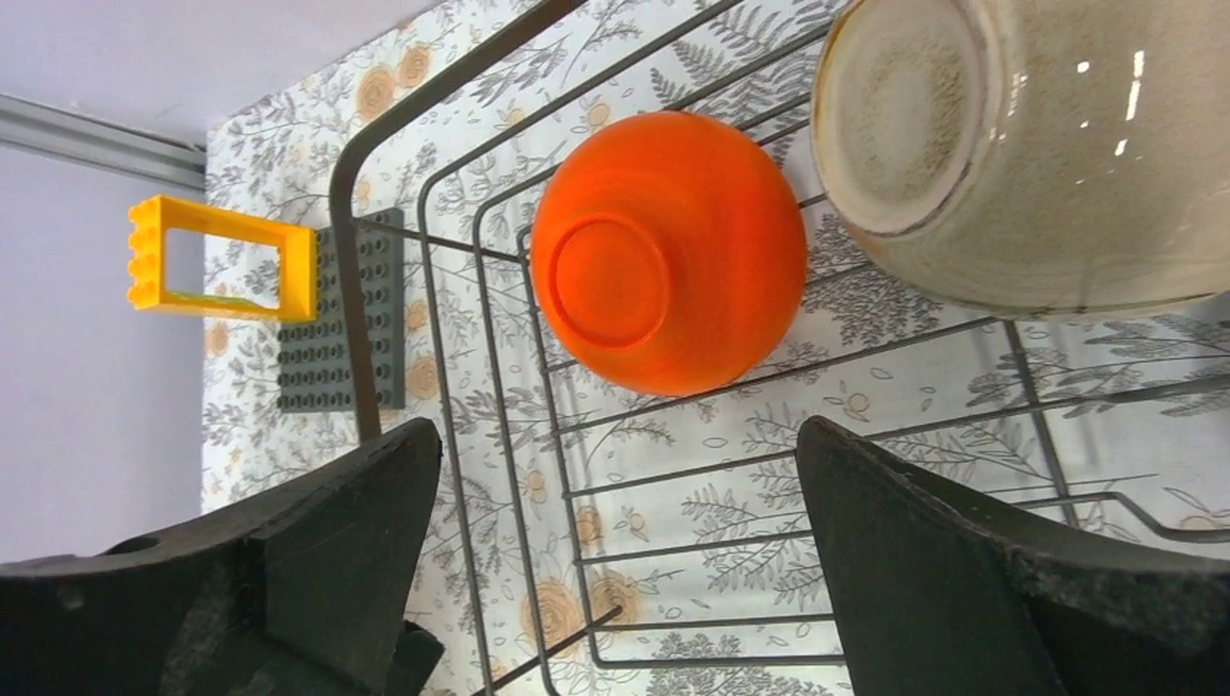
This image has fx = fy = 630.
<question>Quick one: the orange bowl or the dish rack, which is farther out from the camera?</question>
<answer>the dish rack</answer>
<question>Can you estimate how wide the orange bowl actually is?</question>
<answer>3.9 inches</answer>
